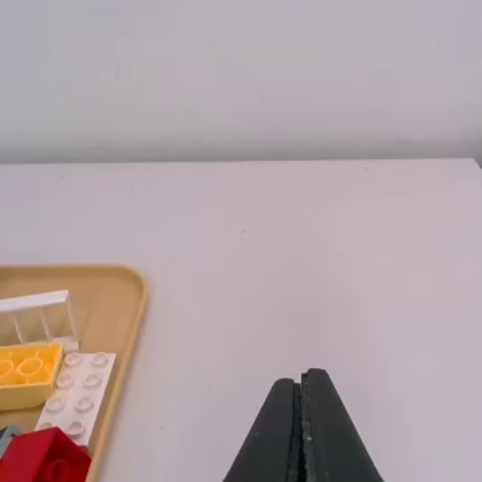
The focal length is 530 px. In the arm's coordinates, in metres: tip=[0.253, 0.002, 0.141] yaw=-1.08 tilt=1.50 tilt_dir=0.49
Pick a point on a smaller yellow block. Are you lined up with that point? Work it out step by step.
Smaller yellow block: pixel (14, 379)
Spot straight below the gripper: below the picture
Error right in the picture ≈ -0.163 m
Error up in the picture ≈ 0.143 m
Picture right, in the arm's axes = (cos(yaw), sin(yaw)) = (cos(-1.08), sin(-1.08)) = (0.471, -0.882)
Picture up, in the arm's axes = (-sin(yaw), cos(yaw)) = (0.882, 0.471)
Move = error right × picture right + error up × picture up = -0.163 × (0.471, -0.882) + 0.143 × (0.882, 0.471) = (0.049, 0.211) m
Target = tip + move = (0.253, 0.002) + (0.049, 0.211) = (0.302, 0.213) m
Length of the move = √(0.049² + 0.211²) = 0.217 m
Lined up (within 0.02 m)? 0.217 ≥ 0.02, so no
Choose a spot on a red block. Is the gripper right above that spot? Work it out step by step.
Red block: pixel (36, 471)
Spot straight below the gripper: below the picture
Error right in the picture ≈ -0.122 m
Error up in the picture ≈ 0.082 m
Picture right, in the arm's axes = (cos(yaw), sin(yaw)) = (cos(-1.08), sin(-1.08)) = (0.471, -0.882)
Picture up, in the arm's axes = (-sin(yaw), cos(yaw)) = (0.882, 0.471)
Move = error right × picture right + error up × picture up = -0.122 × (0.471, -0.882) + 0.082 × (0.882, 0.471) = (0.015, 0.146) m
Target = tip + move = (0.253, 0.002) + (0.015, 0.146) = (0.268, 0.148) m
Length of the move = √(0.015² + 0.146²) = 0.147 m
Lined up (within 0.02 m)? 0.147 ≥ 0.02, so no
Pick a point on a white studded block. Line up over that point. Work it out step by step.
White studded block: pixel (75, 399)
Spot straight below the gripper: below the picture
Error right in the picture ≈ -0.128 m
Error up in the picture ≈ 0.138 m
Picture right, in the arm's axes = (cos(yaw), sin(yaw)) = (cos(-1.08), sin(-1.08)) = (0.471, -0.882)
Picture up, in the arm's axes = (-sin(yaw), cos(yaw)) = (0.882, 0.471)
Move = error right × picture right + error up × picture up = -0.128 × (0.471, -0.882) + 0.138 × (0.882, 0.471) = (0.061, 0.178) m
Target = tip + move = (0.253, 0.002) + (0.061, 0.178) = (0.314, 0.180) m
Length of the move = √(0.061² + 0.178²) = 0.188 m
Lined up to begin with (within 0.02 m)? 0.188 ≥ 0.02, so no
